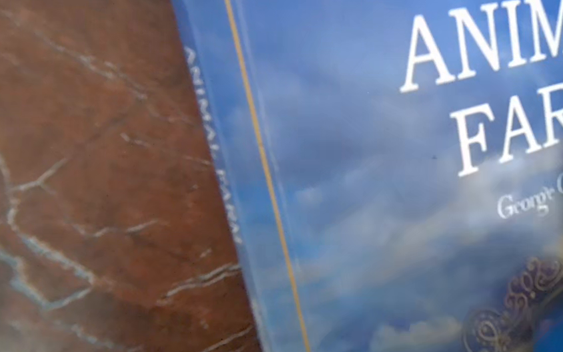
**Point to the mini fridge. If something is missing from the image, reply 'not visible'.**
not visible

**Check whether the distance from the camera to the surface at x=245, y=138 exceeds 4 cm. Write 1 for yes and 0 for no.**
1

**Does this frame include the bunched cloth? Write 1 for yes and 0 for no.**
0

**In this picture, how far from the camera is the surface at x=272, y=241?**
9.4 cm.

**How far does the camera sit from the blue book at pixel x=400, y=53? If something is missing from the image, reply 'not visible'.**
9.2 cm.

